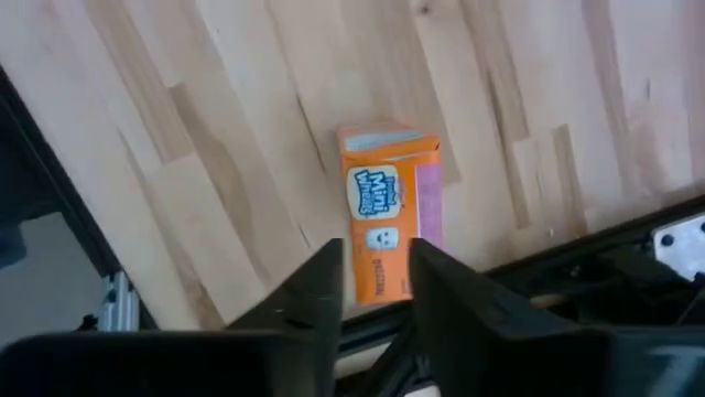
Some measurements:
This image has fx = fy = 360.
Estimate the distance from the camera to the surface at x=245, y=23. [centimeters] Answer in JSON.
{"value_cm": 24.7}
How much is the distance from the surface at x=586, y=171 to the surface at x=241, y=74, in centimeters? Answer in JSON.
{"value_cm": 27.1}
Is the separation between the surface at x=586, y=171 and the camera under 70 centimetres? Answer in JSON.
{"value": true}
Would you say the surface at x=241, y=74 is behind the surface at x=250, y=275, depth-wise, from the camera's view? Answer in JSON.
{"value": false}
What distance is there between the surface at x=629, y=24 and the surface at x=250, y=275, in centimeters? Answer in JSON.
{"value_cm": 33.8}
